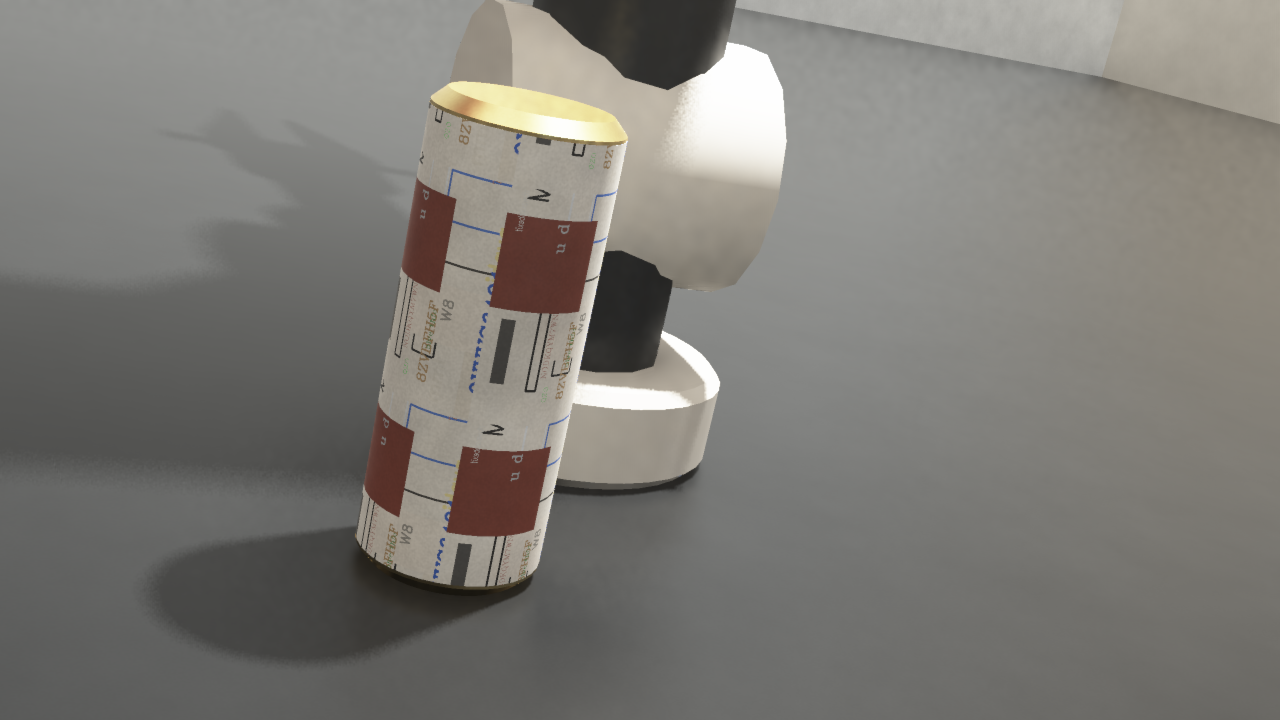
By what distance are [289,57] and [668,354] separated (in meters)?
0.901

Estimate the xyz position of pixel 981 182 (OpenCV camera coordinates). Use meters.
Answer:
(0.351, -0.183, 1.558)

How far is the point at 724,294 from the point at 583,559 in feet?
1.284

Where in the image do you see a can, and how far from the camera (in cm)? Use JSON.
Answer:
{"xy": [487, 335], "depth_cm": 39.1}

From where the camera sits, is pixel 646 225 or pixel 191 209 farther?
pixel 191 209

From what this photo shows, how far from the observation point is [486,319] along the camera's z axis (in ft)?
1.278

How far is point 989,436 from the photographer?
2.219 ft

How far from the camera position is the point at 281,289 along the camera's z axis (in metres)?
0.662

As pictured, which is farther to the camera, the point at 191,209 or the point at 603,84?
the point at 191,209

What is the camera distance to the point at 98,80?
41.35 inches

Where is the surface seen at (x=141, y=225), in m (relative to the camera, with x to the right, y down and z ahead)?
(-0.235, -0.063, 0.713)

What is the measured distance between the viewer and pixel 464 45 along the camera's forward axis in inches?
21.07

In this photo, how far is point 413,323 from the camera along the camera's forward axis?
15.68 inches

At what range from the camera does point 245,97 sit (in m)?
1.110

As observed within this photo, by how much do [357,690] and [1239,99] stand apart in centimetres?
459.8

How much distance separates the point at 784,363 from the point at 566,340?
331 millimetres

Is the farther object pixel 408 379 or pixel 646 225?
pixel 646 225

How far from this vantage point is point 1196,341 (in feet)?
3.244
